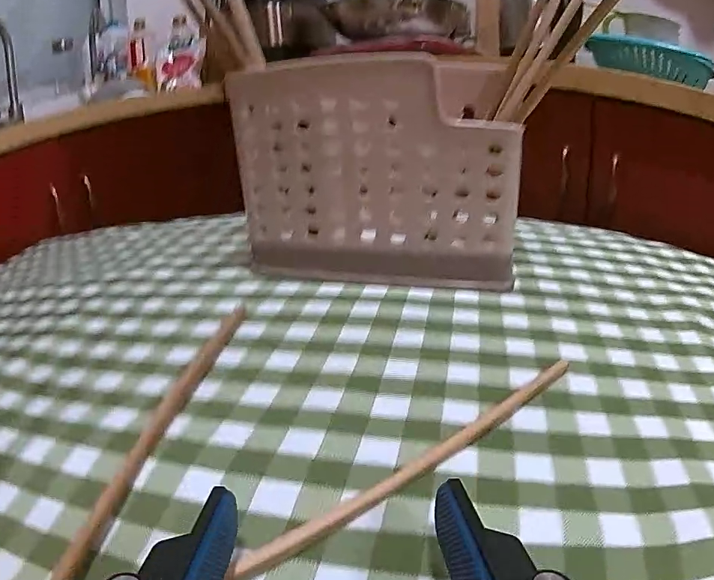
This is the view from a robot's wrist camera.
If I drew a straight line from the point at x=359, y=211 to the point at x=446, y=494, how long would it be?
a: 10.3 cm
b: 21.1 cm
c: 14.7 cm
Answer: b
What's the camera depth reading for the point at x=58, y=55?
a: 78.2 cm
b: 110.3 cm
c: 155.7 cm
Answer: b
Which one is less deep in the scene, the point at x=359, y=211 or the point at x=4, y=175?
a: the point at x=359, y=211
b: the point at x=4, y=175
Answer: a
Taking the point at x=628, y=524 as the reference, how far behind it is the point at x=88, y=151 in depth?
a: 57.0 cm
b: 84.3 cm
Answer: a
